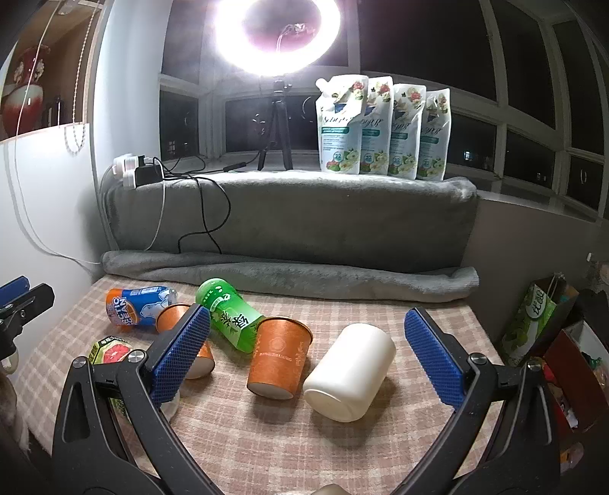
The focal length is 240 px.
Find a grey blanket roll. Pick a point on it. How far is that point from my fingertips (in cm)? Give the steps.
Where the fingertips would meet: pixel (308, 305), depth: about 12.9 cm
Grey blanket roll: pixel (289, 274), depth: about 39.9 cm
Ahead = object depth - fingertip depth = 39.9 - 12.9 = 27.0 cm
Right of the fingertips: about -3.0 cm
Down from the fingertips: about 2.1 cm
Straight-line distance = sqrt(ahead^2 + right^2 + down^2) = sqrt(27.0^2 + (-3.0)^2 + 2.1^2) = 27.2 cm
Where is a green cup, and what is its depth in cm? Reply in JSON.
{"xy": [228, 313], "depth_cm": 28.3}
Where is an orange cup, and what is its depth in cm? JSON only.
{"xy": [279, 352], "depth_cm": 22.7}
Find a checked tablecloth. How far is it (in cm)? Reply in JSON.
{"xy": [266, 437], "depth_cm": 17.5}
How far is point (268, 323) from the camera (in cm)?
25.9
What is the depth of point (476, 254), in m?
0.392
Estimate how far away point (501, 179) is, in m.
0.961
